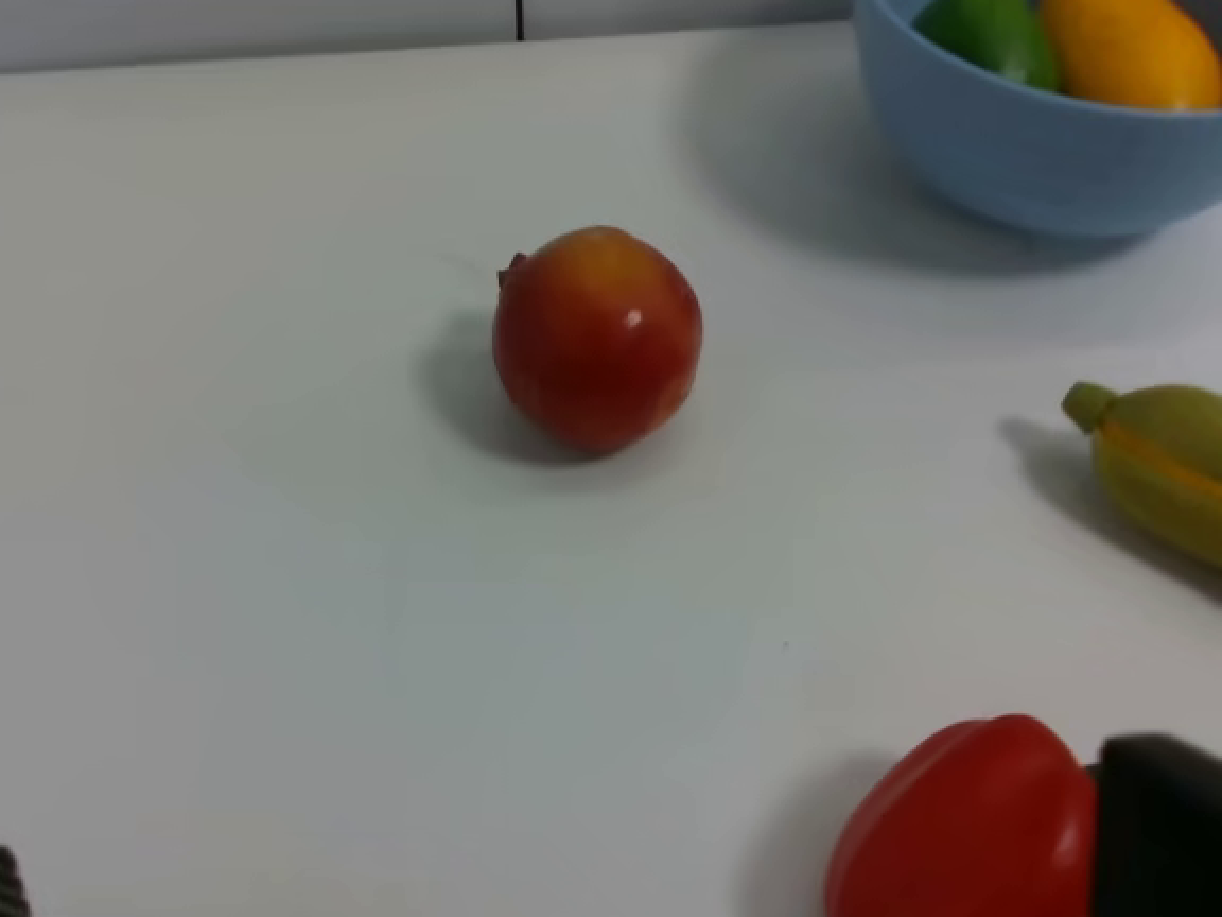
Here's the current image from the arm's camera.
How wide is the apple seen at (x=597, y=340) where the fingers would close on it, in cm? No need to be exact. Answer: ~7 cm
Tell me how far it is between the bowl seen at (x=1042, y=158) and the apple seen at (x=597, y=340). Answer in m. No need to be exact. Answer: ~0.17 m
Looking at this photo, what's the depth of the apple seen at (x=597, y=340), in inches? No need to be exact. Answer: ~17 in
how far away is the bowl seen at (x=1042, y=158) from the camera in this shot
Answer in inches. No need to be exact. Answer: ~18 in
